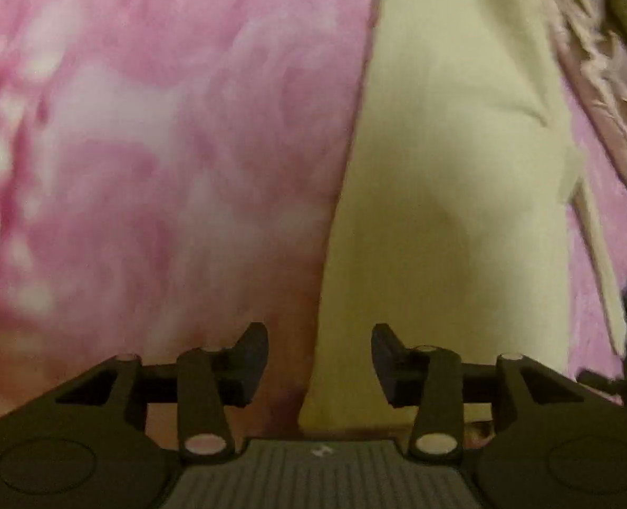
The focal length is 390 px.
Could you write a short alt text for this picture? A robot gripper hovers over a pale yellow cloth item lying on pink floral bedding.
Tell me which of the pale yellow garment at pixel (450,163) and point (47,81) sits nearer to the lens. point (47,81)
Which is farther out, the pink rose-patterned blanket at pixel (117,137) or the rumpled pinkish quilt at pixel (608,47)? rumpled pinkish quilt
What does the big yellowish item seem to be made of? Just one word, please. Fabric
what is distance of point (610,0) to the camera
Answer in centimeters. Number only. 47.3
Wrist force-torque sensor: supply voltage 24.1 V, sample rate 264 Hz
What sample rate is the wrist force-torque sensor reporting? The sensor is reporting a sample rate of 264 Hz.
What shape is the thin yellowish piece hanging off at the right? A long, narrow strip
